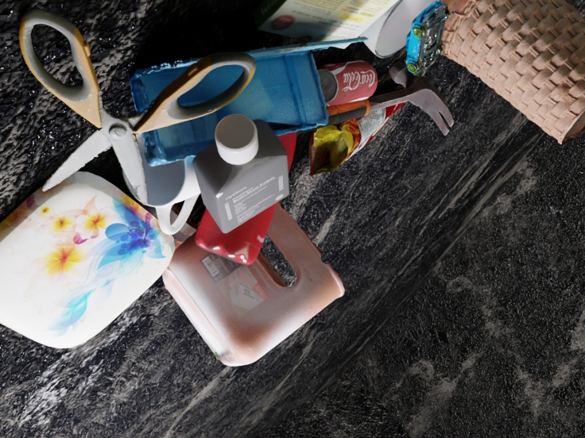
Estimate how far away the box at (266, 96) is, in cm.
70.9
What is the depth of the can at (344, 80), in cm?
95.2
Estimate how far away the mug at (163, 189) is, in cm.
76.6
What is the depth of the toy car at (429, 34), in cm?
87.1
